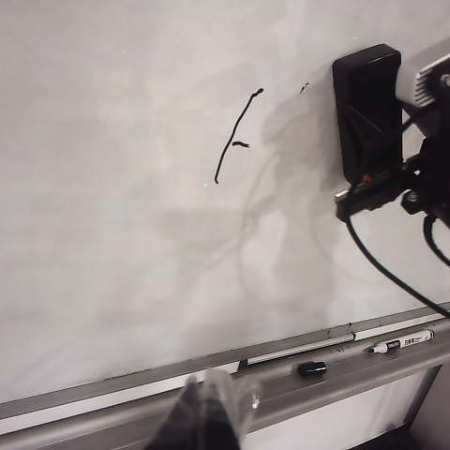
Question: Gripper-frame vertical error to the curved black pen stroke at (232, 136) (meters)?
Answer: It's 0.024 meters down in the gripper's frame.

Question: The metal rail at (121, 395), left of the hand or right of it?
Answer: Looks like left.

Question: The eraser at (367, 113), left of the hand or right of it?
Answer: Looks like right.

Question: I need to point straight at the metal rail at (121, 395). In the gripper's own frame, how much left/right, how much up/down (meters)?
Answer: Shift 0.110 meters left and 0.269 meters down.

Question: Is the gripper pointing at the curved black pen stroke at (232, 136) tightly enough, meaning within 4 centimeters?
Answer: yes

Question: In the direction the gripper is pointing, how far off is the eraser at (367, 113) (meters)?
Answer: Still 0.303 meters.

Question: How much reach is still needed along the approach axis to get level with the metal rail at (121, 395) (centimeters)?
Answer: About 22.1 centimeters along the axis.

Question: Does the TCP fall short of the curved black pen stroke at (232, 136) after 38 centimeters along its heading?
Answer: no

